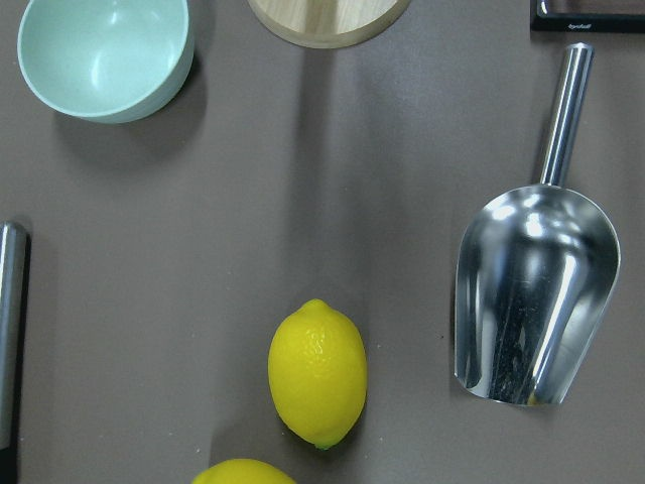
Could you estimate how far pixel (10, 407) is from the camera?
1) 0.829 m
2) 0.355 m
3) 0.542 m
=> 2)
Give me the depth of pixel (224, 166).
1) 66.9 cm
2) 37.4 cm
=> 2)
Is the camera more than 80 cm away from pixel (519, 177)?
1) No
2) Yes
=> 1)
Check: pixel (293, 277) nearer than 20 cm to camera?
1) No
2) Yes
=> 1)
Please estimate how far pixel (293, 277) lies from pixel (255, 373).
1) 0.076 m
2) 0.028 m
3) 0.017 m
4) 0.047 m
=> 1)
